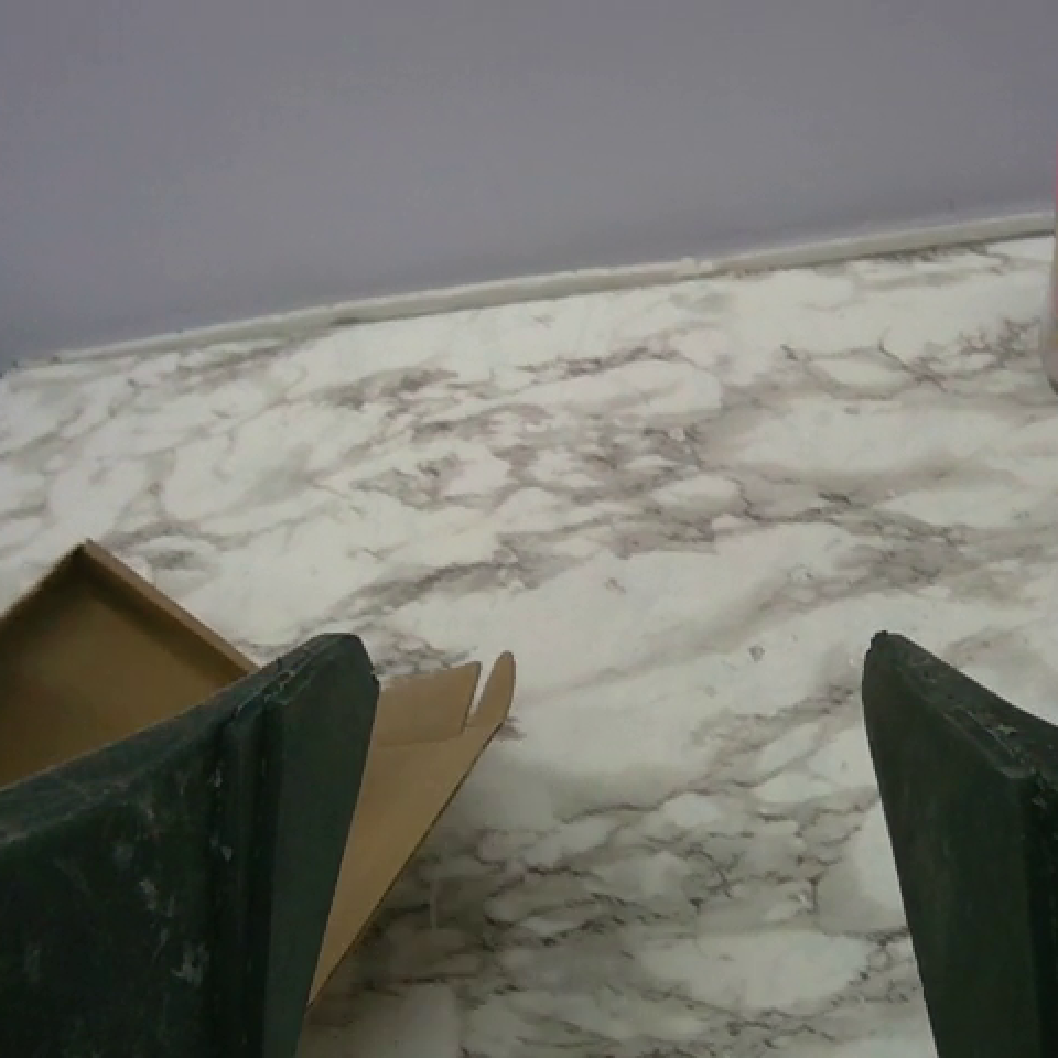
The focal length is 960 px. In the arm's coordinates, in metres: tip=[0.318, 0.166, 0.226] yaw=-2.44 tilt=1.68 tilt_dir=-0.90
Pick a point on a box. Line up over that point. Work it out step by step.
Box: pixel (93, 638)
Where the gripper would land: below the picture
Error right in the picture ~ -0.247 m
Error up in the picture ~ 0.145 m
Picture right, in the arm's axes = (cos(yaw), sin(yaw)) = (cos(-2.44), sin(-2.44)) = (-0.764, -0.645)
Picture up, in the arm's axes = (-sin(yaw), cos(yaw)) = (0.645, -0.764)
Move = error right * picture right + error up * picture up = -0.247 * (-0.764, -0.645) + 0.145 * (0.645, -0.764) = (0.282, 0.049) m
Goal = tip + move = (0.318, 0.166) + (0.282, 0.049) = (0.600, 0.215) m
Distance to move = sqrt(0.282**2 + 0.049**2) = 0.286 m
Lined up before the move (within 0.02 m)? 0.286 >= 0.02, so no
